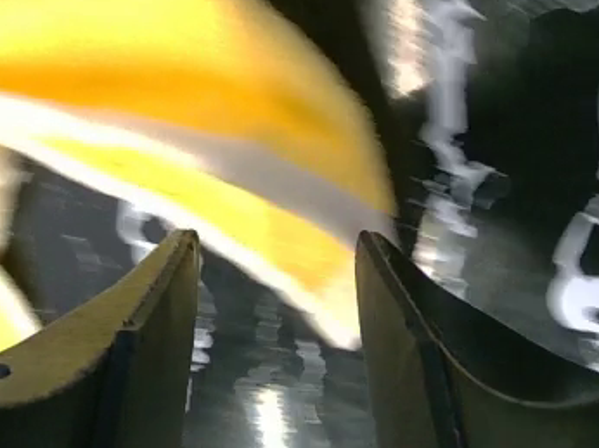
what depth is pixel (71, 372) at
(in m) Roughly 0.077 metres.
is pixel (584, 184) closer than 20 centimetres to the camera Yes.
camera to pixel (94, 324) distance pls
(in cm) Roughly 9.5 centimetres.
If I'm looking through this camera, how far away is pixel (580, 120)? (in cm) Roughly 14.0 centimetres.
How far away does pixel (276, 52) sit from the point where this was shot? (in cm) Roughly 15.5 centimetres.
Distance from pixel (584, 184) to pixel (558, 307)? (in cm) Roughly 3.0 centimetres.
